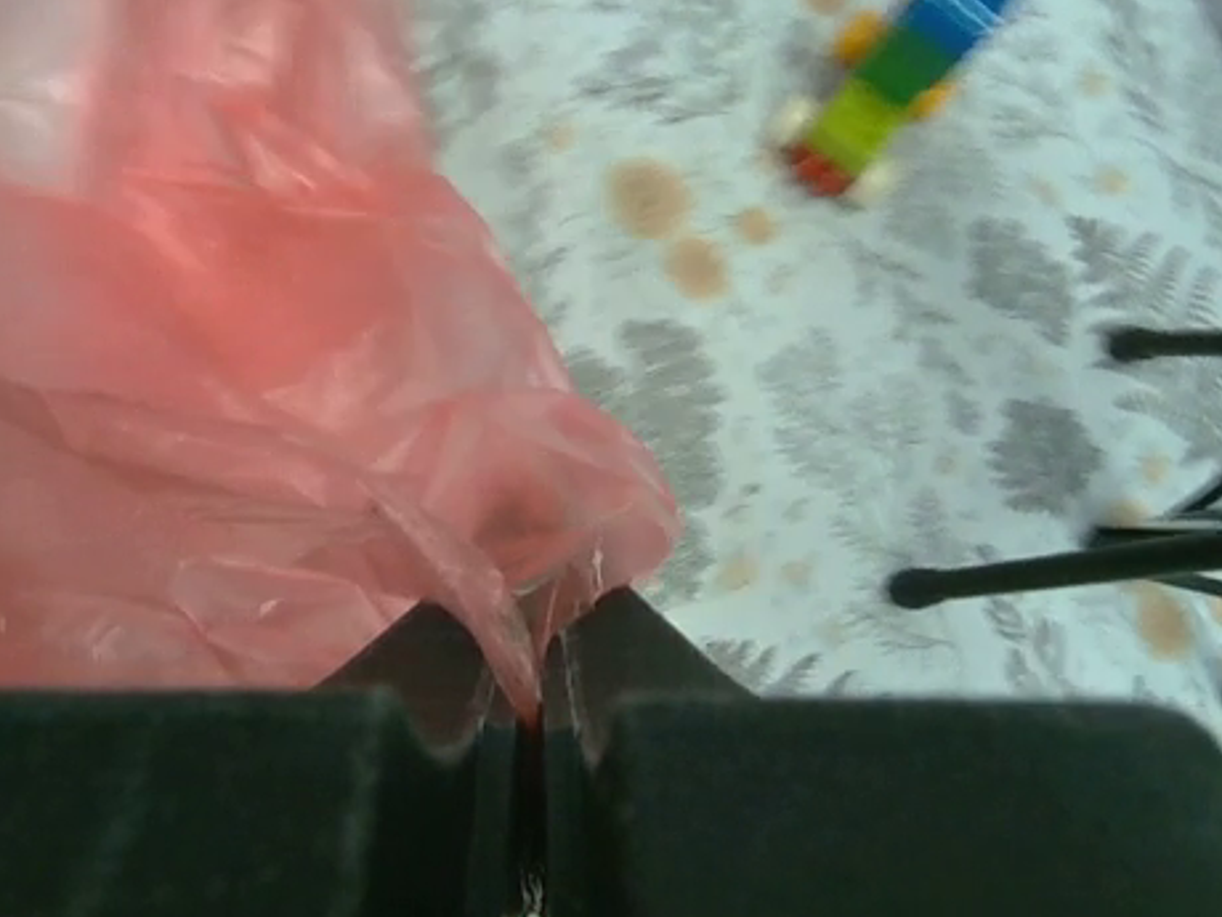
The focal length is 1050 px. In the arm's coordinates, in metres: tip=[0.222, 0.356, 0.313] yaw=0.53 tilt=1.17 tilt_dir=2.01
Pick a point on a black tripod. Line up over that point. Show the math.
Black tripod: at (1199, 538)
Where the gripper would land: (396, 629)
Error right in the picture ≈ 0.257 m
Error up in the picture ≈ 0.025 m
Picture right, in the arm's axes = (cos(yaw), sin(yaw)) = (cos(0.53), sin(0.53)) = (0.863, 0.506)
Picture up, in the arm's axes = (-sin(yaw), cos(yaw)) = (-0.506, 0.863)
Move = error right · picture right + error up · picture up = 0.257 · (0.863, 0.506) + 0.025 · (-0.506, 0.863) = (0.209, 0.152) m
Goal = tip + move = (0.222, 0.356) + (0.209, 0.152) = (0.431, 0.508) m
Length of the move = √(0.209² + 0.152²) = 0.258 m
Lined up to begin with (within 0.02 m)? 0.258 ≥ 0.02, so no
